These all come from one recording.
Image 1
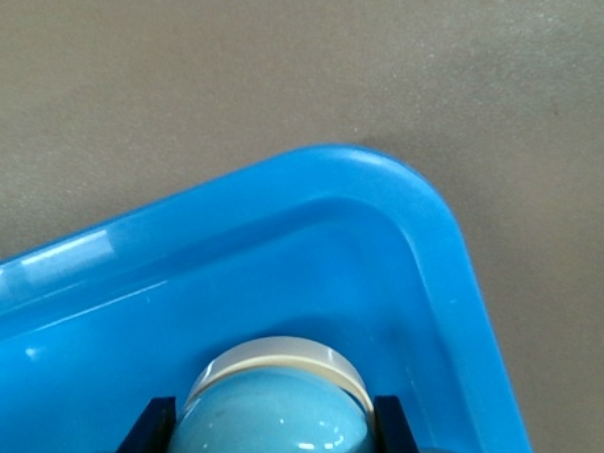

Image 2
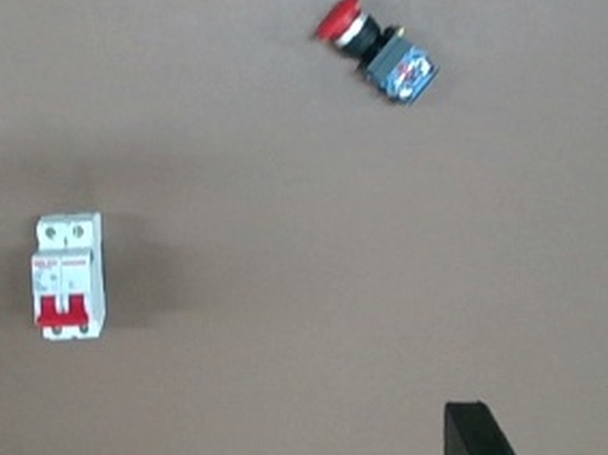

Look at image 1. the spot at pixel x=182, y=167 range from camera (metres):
0.164
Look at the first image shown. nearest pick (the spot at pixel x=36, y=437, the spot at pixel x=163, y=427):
spot at pixel x=163, y=427
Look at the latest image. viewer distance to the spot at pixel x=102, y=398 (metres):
0.597
